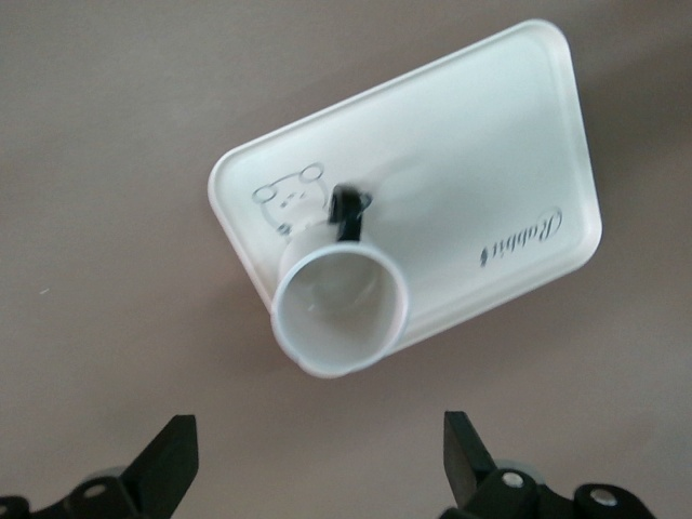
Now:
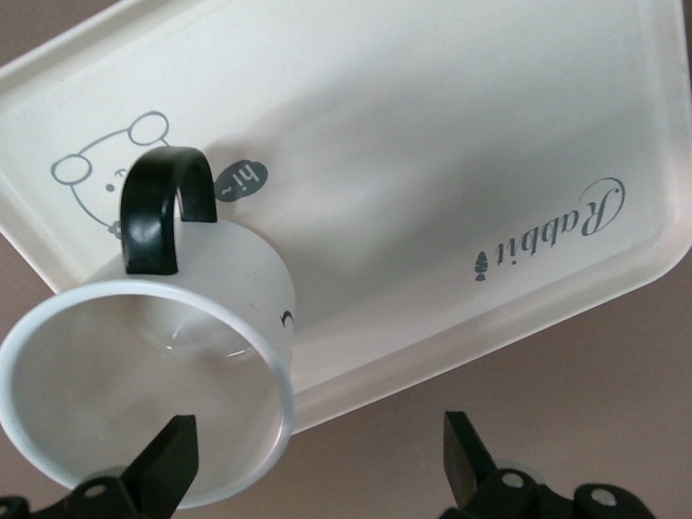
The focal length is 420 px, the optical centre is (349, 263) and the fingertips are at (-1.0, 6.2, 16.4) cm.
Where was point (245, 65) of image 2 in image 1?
[368, 142]
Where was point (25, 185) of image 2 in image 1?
[237, 202]
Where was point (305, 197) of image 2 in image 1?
[391, 213]
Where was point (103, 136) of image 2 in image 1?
[285, 176]
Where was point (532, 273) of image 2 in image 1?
[512, 261]
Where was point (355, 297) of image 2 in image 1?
[413, 273]
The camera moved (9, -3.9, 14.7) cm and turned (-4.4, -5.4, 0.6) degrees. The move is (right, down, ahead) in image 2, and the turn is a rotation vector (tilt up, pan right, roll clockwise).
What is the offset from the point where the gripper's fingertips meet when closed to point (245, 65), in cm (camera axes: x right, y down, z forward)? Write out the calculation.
In image 1: (368, 142)
Lens distortion: small
Without the rotation = (368, 142) rotated by (4.4, 5.4, -0.6) degrees = (407, 105)
Shift in x = 407 - 245 = 162 px
Pixels from centre = 407 - 349 = 58 px
Depth = (focal length * move right - pixels from centre * move ahead) / shift = (420 * 9 - 58 * 14.7) / 162 = (3780 - 852.6) / 162 = 2927.4 / 162 = 18.1 cm
Right of the camera = (x - centre x) * depth / focal length = (245 - 349) * 18.1 / 420 = -4.5 cm
Down from the camera = (y - centre y) * depth / focal length = (65 - 263) * 18.1 / 420 = -8.5 cm
From the fingertips = (right, down, depth) - fingertips = (-4.5, -8.5, 18.1) - (-1.0, 6.2, 16.4) = (-3.5, -14.7, 1.7) cm
Between the fingers? no
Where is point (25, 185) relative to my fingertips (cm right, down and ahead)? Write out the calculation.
In image 1: (237, 202)
Lens distortion: small
Without the rotation = (237, 202) rotated by (4.4, 5.4, -0.6) degrees = (276, 171)
Shift in x = 276 - 25 = 251 px
Pixels from centre = 276 - 349 = -73 px
Depth = (focal length * move right - pixels from centre * move ahead) / shift = (420 * 9 - (-73) * 14.7) / 251 = (3780 - (-1073.1)) / 251 = 4853.1 / 251 = 19.3 cm
Right of the camera ≈ -15.1 cm
Down from the camera ≈ -3.7 cm
From the fingertips = (right, down, depth) - fingertips = (-15.1, -3.7, 19.3) - (-1.0, 6.2, 16.4) = (-14.1, -9.9, 2.9) cm
Between the fingers? no
